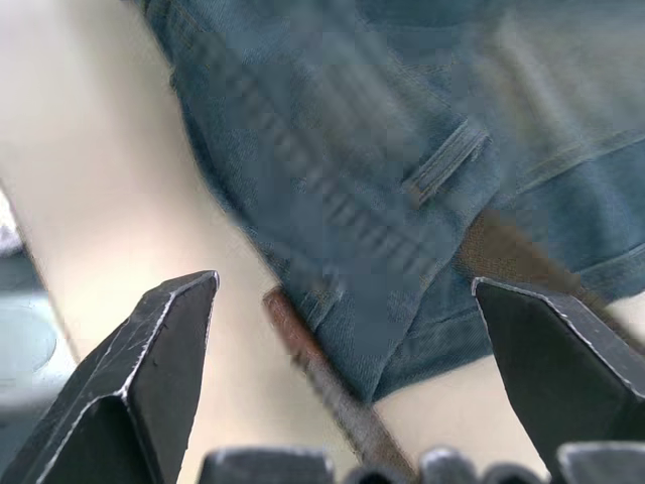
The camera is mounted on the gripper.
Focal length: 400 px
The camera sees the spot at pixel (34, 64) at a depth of 20.4 centimeters.
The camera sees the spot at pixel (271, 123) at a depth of 18.1 centimeters.
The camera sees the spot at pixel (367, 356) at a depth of 16.4 centimeters.
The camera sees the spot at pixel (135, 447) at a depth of 6.1 centimeters.
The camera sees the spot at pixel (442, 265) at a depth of 18.1 centimeters.
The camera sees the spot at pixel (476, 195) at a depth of 19.0 centimeters.
